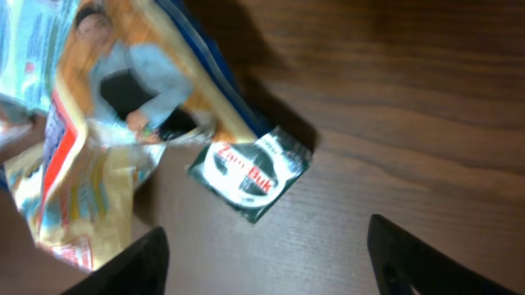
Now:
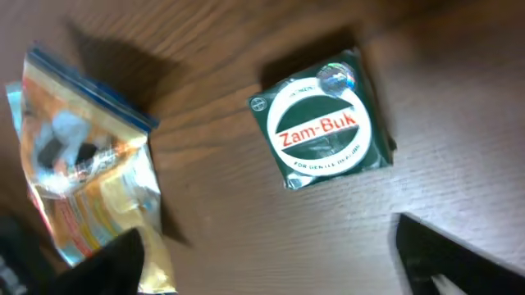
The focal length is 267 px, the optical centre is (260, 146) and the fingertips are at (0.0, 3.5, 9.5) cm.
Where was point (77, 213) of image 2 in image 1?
[83, 164]
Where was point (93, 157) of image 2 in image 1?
[186, 134]
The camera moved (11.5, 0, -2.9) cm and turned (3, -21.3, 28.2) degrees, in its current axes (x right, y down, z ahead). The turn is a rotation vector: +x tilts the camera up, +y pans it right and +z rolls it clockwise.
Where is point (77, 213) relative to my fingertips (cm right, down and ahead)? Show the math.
Match in image 1: (83, 164)
Lens distortion: small
With the camera's turn undone = (83, 164) rotated by (-3, 21.3, -28.2) degrees = (225, 223)
Disparity in x = 225 - 77 = 148 px
Pixels from centre = 225 - 260 = -35 px
Depth = (focal length × move right - pixels from centre × move ahead) / disparity = (267 × 11.5 - (-35) × (-2.9)) / 148 = (3070.5 - 101.5) / 148 = 2969 / 148 = 20.1 cm
Right of the camera = (x - centre x) × depth / focal length = (77 - 260) × 20.1 / 267 = -13.8 cm
Down from the camera = (y - centre y) × depth / focal length = (213 - 146) × 20.1 / 267 = 5.0 cm
Offset = (right, down, depth) - fingertips = (-13.8, 5.0, 20.1) - (0.0, 3.5, 9.5) = (-13.8, 1.5, 10.6) cm
Between the fingers? no
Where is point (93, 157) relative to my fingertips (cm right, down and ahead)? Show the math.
Match in image 1: (186, 134)
Lens distortion: small
With the camera's turn undone = (186, 134) rotated by (-3, 21.3, -28.2) degrees = (290, 159)
Disparity in x = 290 - 93 = 197 px
Pixels from centre = 290 - 260 = 30 px
Depth = (focal length × move right - pixels from centre × move ahead) / disparity = (267 × 11.5 - 30 × (-2.9)) / 197 = (3070.5 - (-87)) / 197 = 3157.5 / 197 = 16.0 cm
Right of the camera = (x - centre x) × depth / focal length = (93 - 260) × 16.0 / 267 = -10.0 cm
Down from the camera = (y - centre y) × depth / focal length = (157 - 146) × 16.0 / 267 = 0.7 cm
Offset = (right, down, depth) - fingertips = (-10.0, 0.7, 16.0) - (0.0, 3.5, 9.5) = (-10.0, -2.8, 6.5) cm
Between the fingers? no
